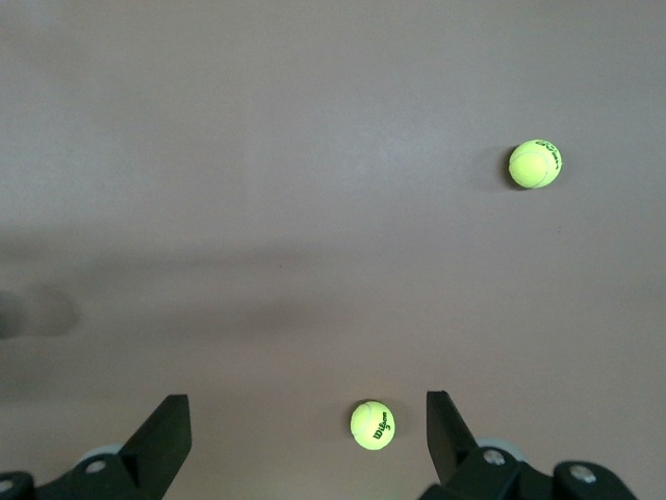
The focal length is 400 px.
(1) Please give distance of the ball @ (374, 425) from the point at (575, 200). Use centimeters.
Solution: 45.6 centimeters.
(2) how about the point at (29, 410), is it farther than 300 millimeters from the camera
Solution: Yes.
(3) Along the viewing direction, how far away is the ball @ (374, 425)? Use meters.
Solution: 0.600 meters.
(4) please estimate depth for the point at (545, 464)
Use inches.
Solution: 26.6 inches.
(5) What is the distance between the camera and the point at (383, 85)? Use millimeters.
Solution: 575 millimeters.
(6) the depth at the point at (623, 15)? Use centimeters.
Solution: 56.3 centimeters.
